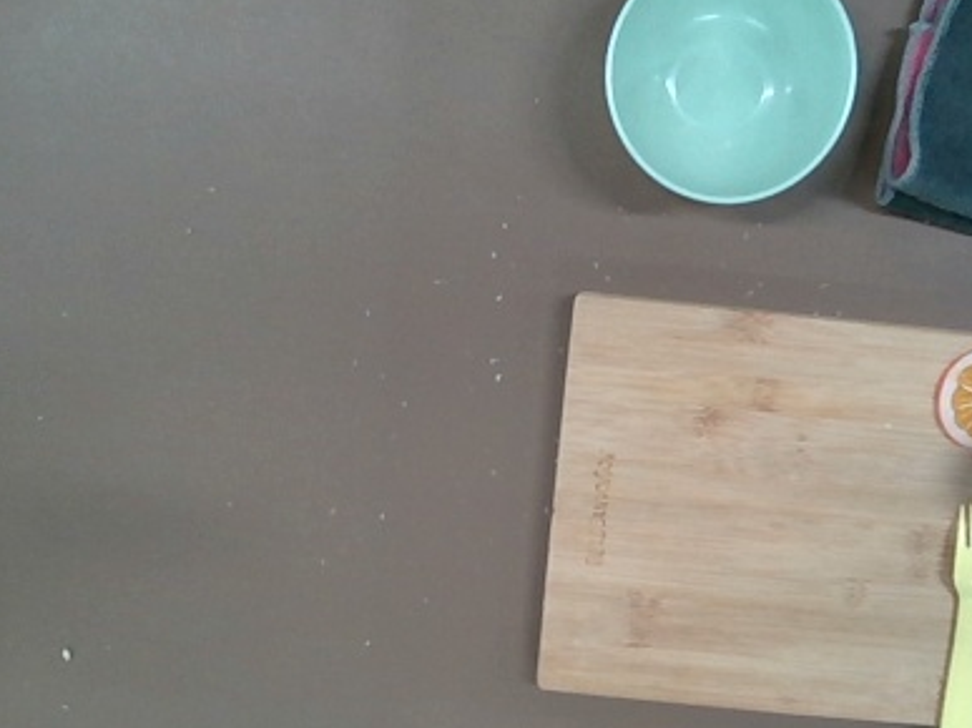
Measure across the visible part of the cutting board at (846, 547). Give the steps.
Physical span ≈ 23.6 cm
Opposite edges: (830, 715), (869, 326)
Apparent span = √((869 − 830)² + (715 − 326)²) = 391 px
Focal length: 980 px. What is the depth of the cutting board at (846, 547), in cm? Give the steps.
Distance from the camera = focal length × physical span / apparent span = 980 × 23.6 / 391 = 59.2 cm
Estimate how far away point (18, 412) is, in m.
0.562
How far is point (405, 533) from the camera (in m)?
0.576
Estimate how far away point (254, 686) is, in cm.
60.2
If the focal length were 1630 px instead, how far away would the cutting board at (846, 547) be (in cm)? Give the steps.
Distance from the camera = focal length × physical span / apparent span = 1630 × 23.6 / 391 = 98.4 cm
